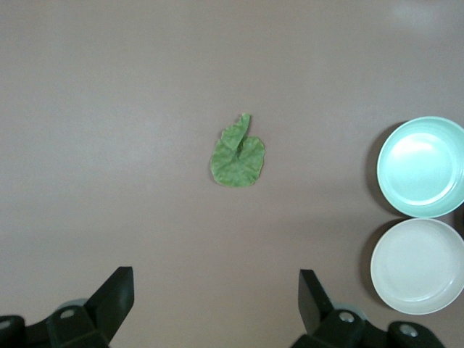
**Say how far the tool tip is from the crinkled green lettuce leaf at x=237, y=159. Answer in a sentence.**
Measured from the fingertips, the crinkled green lettuce leaf at x=237, y=159 is 0.411m away.

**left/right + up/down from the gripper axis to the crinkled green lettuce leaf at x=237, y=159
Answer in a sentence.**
In the tool frame, pointing the fingers straight at the crinkled green lettuce leaf at x=237, y=159 calls for a shift of 0.016m right and 0.063m up.

